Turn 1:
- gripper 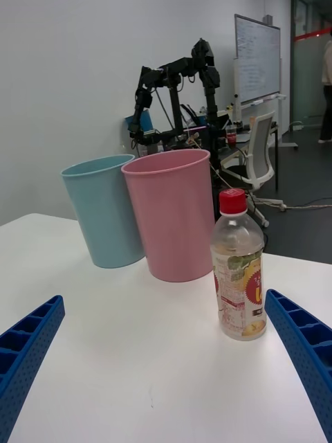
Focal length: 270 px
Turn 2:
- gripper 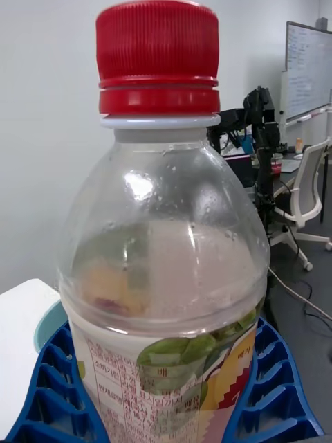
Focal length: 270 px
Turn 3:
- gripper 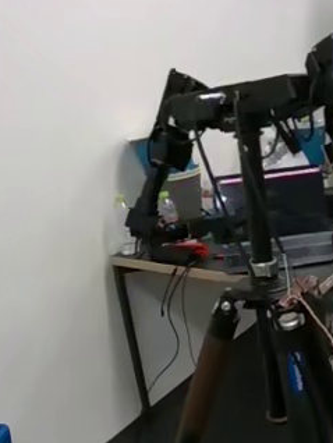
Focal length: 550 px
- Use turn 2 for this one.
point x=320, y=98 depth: 353 centimeters
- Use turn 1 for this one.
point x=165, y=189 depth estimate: 44 centimeters
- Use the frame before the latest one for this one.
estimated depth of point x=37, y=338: 36 centimeters
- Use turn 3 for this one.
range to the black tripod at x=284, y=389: 76 centimeters
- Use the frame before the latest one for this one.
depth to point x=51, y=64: 137 centimeters
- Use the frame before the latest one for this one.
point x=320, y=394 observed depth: 121 centimeters
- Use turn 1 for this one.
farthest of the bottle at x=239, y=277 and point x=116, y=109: Point x=116, y=109
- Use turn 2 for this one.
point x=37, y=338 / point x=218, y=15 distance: 276 centimeters
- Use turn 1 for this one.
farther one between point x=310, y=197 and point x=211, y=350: Point x=310, y=197
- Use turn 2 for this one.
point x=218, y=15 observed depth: 225 centimeters
